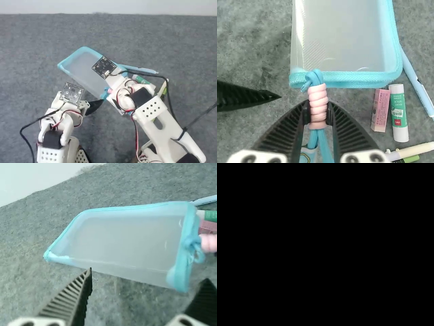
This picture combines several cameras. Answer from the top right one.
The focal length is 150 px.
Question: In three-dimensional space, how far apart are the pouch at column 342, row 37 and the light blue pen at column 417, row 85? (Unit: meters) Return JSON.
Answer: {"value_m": 0.128}

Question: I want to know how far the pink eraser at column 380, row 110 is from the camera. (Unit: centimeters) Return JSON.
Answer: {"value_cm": 21.1}

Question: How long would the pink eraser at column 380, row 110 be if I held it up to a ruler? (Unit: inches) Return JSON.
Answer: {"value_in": 2.3}

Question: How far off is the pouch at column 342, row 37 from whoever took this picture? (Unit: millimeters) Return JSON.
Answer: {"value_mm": 217}

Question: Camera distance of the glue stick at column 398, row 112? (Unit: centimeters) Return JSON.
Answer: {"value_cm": 21.3}

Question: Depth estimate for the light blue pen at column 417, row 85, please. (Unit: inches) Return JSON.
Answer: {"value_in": 8.8}

